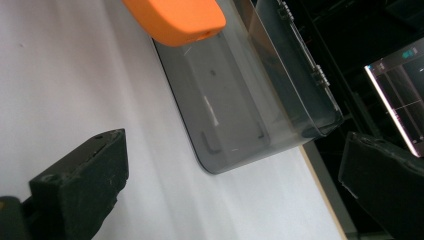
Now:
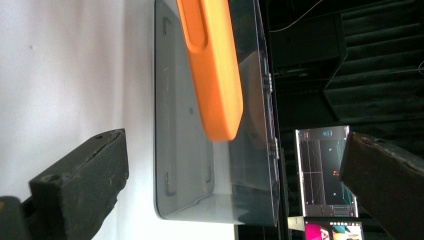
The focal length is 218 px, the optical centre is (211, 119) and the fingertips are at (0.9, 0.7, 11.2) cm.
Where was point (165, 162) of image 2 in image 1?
[197, 123]
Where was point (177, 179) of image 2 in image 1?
[218, 138]
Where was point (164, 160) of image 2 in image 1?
[195, 121]
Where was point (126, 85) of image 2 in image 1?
[128, 65]
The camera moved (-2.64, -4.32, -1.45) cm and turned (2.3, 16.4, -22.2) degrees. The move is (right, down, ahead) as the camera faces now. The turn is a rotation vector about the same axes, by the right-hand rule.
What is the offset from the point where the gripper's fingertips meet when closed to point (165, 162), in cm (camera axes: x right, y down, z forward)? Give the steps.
Same point in image 1: (197, 123)
Lens distortion: small
With the camera's turn undone = (197, 123) rotated by (-2.3, -16.4, 22.2) degrees = (131, 114)
Parallax in y = 114 - 162 = -48 px
Pixels from centre = 114 - 119 = -5 px
Depth = (focal length * move down - pixels from centre * move ahead) / parallax = (218 * (-4.32) - (-5) * (-1.45)) / (-48) = (-941.76 - 7.25) / (-48) = -949.01 / (-48) = 19.8 cm
Right of the camera = (x - centre x) * depth / focal length = (165 - 211) * 19.8 / 218 = -4.2 cm
Down from the camera = (y - centre y) * depth / focal length = (162 - 119) * 19.8 / 218 = 3.9 cm
From the fingertips = (right, down, depth) - fingertips = (-4.2, 3.9, 19.8) - (0.9, 0.7, 11.2) = (-5.1, 3.2, 8.6) cm
Between the fingers? no
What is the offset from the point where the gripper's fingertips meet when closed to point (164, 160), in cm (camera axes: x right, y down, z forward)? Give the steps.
Same point in image 1: (195, 121)
Lens distortion: small
With the camera's turn undone = (195, 121) rotated by (-2.3, -16.4, 22.2) degrees = (129, 111)
Parallax in y = 111 - 160 = -49 px
Pixels from centre = 111 - 119 = -8 px
Depth = (focal length * move down - pixels from centre * move ahead) / parallax = (218 * (-4.32) - (-8) * (-1.45)) / (-49) = (-941.76 - 11.6) / (-49) = -953.36 / (-49) = 19.5 cm
Right of the camera = (x - centre x) * depth / focal length = (164 - 211) * 19.5 / 218 = -4.2 cm
Down from the camera = (y - centre y) * depth / focal length = (160 - 119) * 19.5 / 218 = 3.7 cm
From the fingertips = (right, down, depth) - fingertips = (-4.2, 3.7, 19.5) - (0.9, 0.7, 11.2) = (-5.1, 3.0, 8.3) cm
Between the fingers? no
